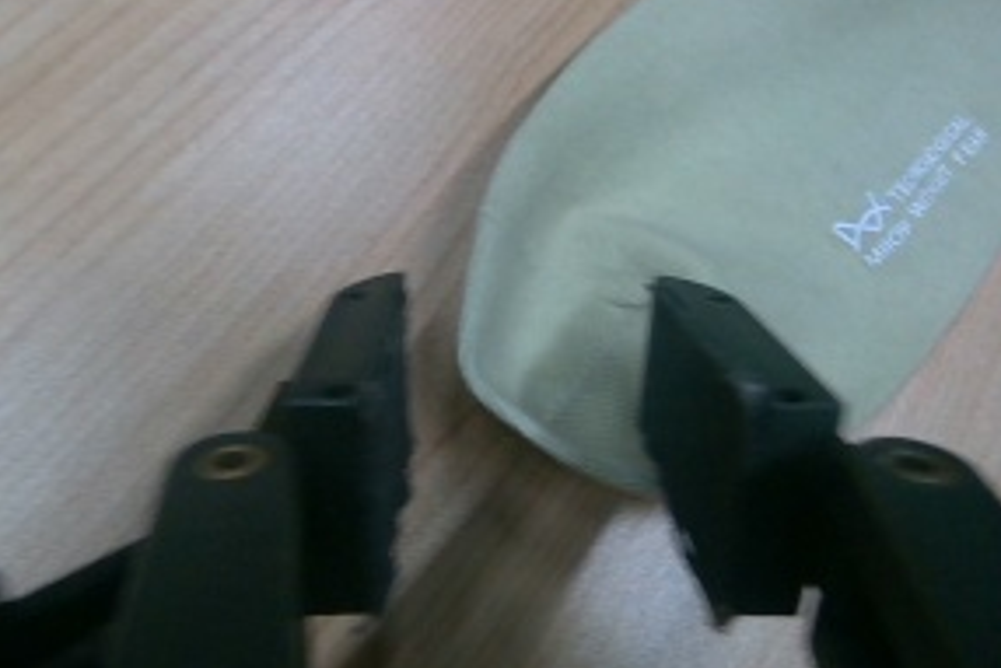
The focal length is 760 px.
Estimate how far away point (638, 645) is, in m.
0.104
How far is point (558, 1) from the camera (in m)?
0.143
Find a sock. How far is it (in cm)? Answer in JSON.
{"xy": [785, 148], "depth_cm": 12.7}
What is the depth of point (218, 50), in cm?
12.7
